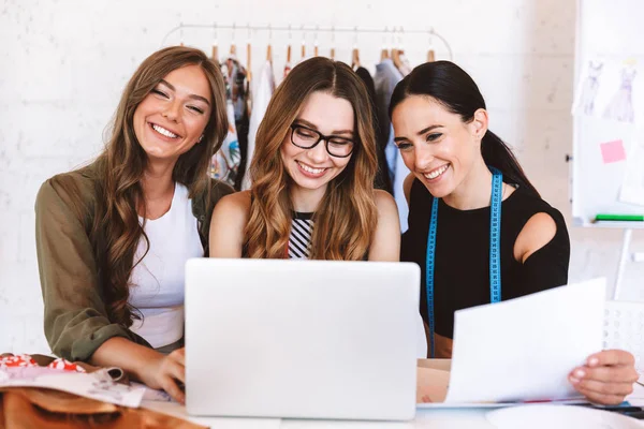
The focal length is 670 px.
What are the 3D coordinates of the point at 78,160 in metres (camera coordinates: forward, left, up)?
(2.86, 1.04, 0.23)

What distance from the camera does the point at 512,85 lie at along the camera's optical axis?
2859mm

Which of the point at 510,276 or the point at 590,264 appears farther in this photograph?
the point at 590,264

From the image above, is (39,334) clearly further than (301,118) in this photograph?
Yes

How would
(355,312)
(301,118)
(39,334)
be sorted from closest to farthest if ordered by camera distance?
1. (355,312)
2. (301,118)
3. (39,334)

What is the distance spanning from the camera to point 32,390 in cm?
96

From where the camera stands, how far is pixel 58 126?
285 cm

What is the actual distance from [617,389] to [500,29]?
2.09m

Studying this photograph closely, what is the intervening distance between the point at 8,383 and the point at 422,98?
1.11 metres

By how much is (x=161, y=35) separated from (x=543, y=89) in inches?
64.6

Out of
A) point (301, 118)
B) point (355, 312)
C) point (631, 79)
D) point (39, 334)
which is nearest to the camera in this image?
point (355, 312)

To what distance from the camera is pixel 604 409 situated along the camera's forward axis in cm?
105

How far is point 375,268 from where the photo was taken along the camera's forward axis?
927 mm

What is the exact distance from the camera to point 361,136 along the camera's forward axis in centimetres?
162

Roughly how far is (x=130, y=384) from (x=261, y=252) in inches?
23.7

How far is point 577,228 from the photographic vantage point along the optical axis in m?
2.91

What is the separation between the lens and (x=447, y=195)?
5.86 feet

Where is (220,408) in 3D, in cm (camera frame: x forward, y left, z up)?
(98, 15, -28)

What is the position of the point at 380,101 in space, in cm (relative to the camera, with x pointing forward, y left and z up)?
(248, -22, 42)

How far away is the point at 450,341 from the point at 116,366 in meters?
0.85

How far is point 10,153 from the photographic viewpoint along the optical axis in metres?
2.85

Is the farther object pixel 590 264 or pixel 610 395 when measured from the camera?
pixel 590 264

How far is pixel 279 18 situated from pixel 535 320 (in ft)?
7.04
